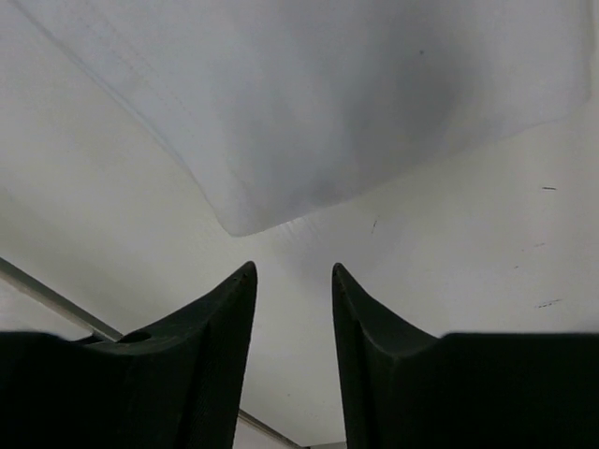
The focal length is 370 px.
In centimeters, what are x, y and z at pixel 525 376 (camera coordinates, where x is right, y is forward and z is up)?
(1.9, 3.1, -1.3)

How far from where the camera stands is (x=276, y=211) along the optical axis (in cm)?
21.9

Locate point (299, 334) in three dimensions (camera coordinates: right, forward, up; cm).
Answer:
(-0.8, 31.5, -9.7)

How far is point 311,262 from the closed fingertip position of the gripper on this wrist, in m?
0.101

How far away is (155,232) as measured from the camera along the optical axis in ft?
0.765

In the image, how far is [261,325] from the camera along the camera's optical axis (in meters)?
0.306

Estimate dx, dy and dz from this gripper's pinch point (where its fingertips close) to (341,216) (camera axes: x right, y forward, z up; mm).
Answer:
(26, 71, 22)

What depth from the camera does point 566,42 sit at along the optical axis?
5.90 inches

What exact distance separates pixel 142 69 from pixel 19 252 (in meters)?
0.177

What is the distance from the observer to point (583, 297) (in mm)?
269

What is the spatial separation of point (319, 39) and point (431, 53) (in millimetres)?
48

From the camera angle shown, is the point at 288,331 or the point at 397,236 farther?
the point at 288,331

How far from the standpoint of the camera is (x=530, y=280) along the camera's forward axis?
0.256m

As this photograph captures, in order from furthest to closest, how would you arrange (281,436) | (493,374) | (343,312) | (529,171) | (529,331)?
(281,436) → (529,331) → (529,171) → (343,312) → (493,374)

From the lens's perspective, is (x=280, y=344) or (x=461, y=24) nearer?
(x=461, y=24)

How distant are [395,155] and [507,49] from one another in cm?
6.6

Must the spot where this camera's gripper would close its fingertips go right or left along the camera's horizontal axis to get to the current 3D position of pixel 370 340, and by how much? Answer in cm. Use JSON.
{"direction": "right", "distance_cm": 1.8}

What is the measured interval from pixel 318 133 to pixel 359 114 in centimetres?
2.2

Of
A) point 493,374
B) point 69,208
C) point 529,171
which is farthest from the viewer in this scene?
point 69,208

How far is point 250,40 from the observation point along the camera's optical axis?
153 millimetres

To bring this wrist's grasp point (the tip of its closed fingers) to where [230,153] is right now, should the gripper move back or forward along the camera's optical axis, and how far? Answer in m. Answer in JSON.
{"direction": "forward", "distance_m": 0.042}

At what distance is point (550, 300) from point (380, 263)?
13.9cm

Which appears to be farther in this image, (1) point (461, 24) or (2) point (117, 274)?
(2) point (117, 274)

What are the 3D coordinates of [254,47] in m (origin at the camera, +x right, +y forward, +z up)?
(-0.023, 0.154, 0.074)

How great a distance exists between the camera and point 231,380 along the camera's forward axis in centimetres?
10.2

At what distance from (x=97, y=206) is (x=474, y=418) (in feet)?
0.775

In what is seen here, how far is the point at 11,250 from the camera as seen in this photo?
24.9 cm
